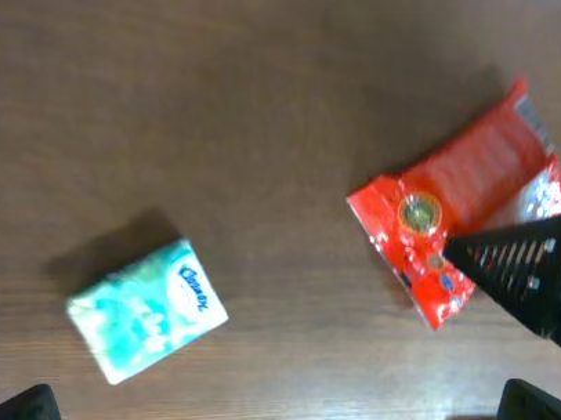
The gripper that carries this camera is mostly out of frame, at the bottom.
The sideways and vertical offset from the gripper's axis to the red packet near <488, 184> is 0.141m right and 0.022m down.
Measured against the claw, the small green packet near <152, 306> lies left.
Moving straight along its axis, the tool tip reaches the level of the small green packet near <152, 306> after 0.136m.
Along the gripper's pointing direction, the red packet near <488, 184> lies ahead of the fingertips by 0.221m.
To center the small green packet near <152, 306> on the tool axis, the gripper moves 0.070m left and 0.064m down.
